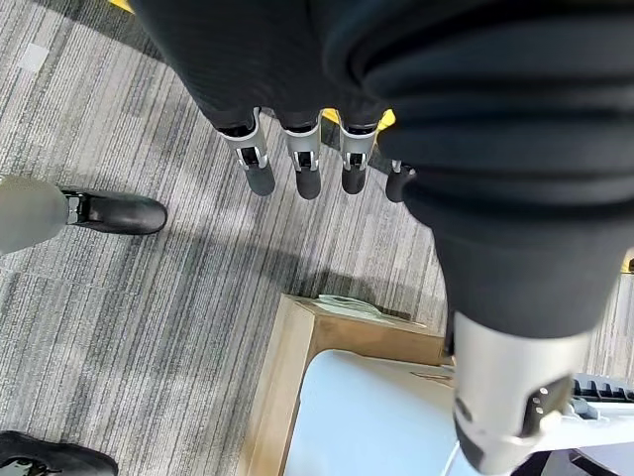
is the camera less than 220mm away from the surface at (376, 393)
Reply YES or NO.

NO

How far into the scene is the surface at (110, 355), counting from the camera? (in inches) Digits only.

20.6

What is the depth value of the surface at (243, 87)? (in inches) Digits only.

3.2

